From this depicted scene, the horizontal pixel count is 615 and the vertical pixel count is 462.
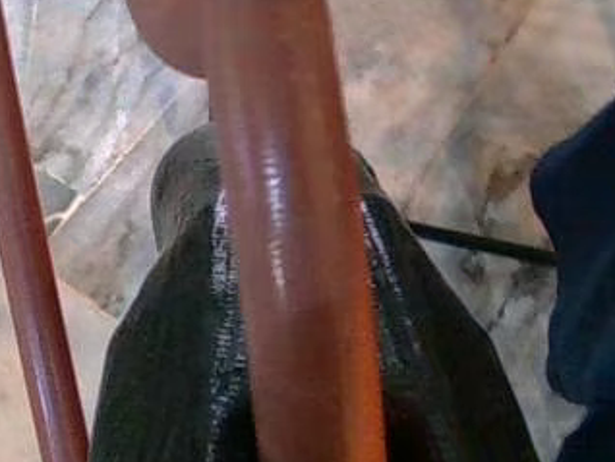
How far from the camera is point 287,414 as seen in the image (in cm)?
5.8

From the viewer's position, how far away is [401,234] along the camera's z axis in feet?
0.256

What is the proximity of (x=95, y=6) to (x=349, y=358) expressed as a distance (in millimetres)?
1017

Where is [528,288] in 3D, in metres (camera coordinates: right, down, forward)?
(0.232, 0.060, 0.879)

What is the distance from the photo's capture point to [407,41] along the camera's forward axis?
0.996m

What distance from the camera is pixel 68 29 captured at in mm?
970

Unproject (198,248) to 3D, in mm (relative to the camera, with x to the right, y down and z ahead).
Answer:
(-10, 2, 74)

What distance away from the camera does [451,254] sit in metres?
0.886

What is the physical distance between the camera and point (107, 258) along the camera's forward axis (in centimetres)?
85.4

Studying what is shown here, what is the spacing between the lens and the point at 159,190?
0.110 m

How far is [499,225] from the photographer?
90.5 centimetres

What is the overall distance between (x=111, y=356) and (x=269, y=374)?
1.8 cm

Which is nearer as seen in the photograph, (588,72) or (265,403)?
(265,403)

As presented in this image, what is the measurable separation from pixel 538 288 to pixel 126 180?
46.8cm

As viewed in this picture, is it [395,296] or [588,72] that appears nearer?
[395,296]

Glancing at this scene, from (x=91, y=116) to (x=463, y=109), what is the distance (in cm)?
44.8

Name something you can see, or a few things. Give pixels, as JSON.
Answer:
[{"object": "pink hanger", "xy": [279, 82]}]
